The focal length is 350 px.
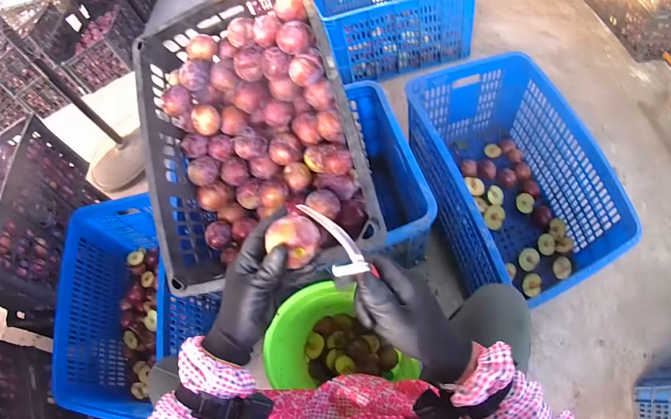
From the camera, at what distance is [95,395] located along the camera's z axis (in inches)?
25.65

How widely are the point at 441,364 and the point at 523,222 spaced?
668mm

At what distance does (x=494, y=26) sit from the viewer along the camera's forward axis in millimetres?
1192

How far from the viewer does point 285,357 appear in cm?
64.4

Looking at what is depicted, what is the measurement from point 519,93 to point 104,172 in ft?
4.976

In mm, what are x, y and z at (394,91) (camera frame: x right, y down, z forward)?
(196, -377, 1058)

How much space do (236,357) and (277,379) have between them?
28.5 cm

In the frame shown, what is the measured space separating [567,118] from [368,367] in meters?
0.715

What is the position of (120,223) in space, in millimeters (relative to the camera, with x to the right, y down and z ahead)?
(-641, 46, 892)

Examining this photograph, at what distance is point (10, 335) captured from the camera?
3.085 feet

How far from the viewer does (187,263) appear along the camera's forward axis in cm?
54.7

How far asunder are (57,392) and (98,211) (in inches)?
21.36

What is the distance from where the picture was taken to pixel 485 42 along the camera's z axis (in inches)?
44.81

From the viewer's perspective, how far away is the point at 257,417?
34.2 cm

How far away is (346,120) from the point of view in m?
0.475

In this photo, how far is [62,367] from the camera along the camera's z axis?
23.63 inches

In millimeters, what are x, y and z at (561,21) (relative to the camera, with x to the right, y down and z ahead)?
(1070, -831, 1155)

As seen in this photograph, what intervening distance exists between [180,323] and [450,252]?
0.670 m
